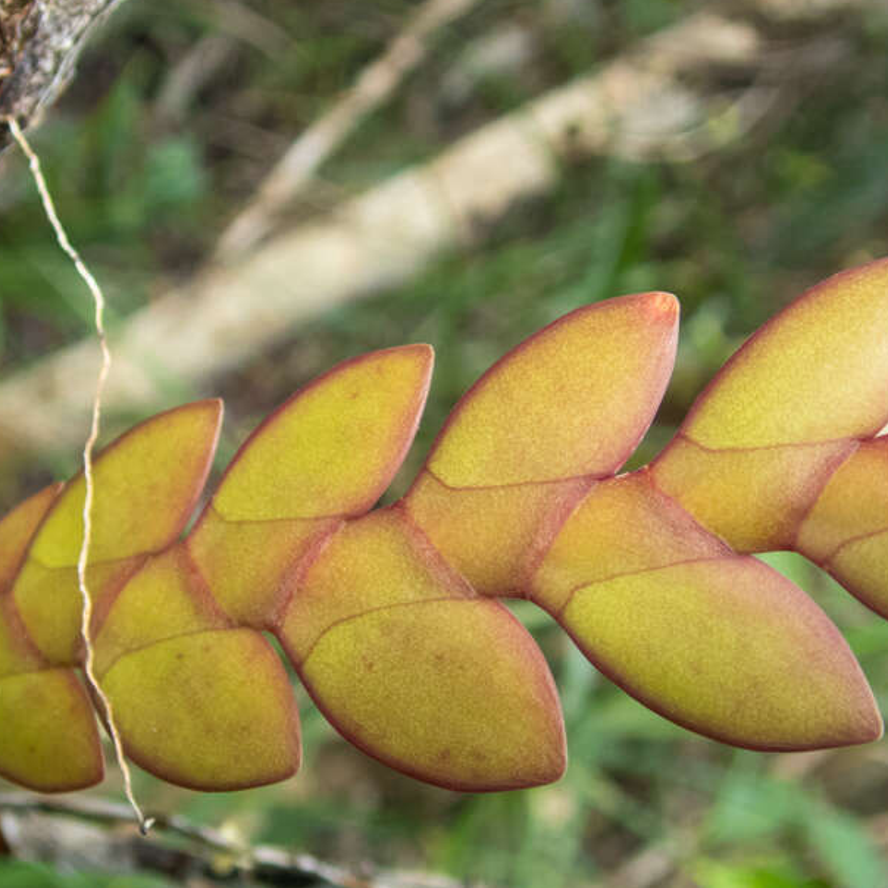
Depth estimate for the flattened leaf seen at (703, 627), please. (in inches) 4.4 in
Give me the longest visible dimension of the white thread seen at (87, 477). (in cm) 6.5 cm
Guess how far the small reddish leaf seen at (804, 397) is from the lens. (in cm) 11.4 cm
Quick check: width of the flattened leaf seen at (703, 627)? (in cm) 1.4 cm
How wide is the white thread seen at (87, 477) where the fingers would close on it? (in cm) 0.1 cm
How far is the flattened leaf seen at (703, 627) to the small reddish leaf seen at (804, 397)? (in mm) 20 mm
